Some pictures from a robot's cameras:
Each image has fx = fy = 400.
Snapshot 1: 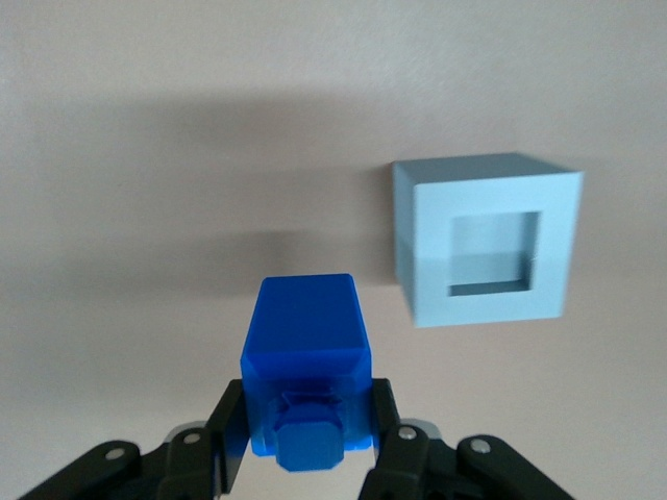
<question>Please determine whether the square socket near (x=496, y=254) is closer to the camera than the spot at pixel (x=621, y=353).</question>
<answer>yep</answer>
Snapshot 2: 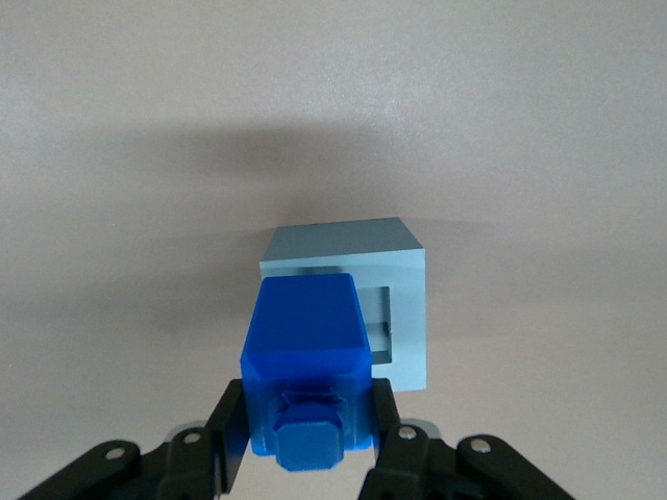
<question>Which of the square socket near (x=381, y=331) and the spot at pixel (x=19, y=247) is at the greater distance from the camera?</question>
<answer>The spot at pixel (x=19, y=247) is further.</answer>
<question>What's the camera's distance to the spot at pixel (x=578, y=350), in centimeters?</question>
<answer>Roughly 33.4 cm from the viewpoint.</answer>
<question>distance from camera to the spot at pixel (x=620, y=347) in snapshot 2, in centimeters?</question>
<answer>Around 33.5 cm.</answer>
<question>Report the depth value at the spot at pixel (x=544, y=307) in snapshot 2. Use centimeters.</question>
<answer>Approximately 32.2 cm.</answer>
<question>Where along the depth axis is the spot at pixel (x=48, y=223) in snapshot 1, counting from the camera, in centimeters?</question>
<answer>Looks like 29.8 cm.</answer>
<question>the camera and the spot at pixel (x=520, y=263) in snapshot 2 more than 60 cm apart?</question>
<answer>nope</answer>
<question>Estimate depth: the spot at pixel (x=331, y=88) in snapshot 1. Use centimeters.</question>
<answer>It's 27.2 cm away.</answer>
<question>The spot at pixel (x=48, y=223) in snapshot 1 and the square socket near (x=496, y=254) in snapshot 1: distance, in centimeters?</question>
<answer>The distance is about 31.9 cm.</answer>
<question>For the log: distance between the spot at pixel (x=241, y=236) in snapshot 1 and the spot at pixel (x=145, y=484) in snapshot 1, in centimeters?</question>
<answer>Roughly 23.5 cm in a straight line.</answer>
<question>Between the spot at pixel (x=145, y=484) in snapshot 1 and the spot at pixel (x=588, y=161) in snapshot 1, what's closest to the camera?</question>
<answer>Should be the spot at pixel (x=145, y=484) in snapshot 1.</answer>
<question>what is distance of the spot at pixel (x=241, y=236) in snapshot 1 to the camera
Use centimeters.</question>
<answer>I'd say 30.7 cm.</answer>
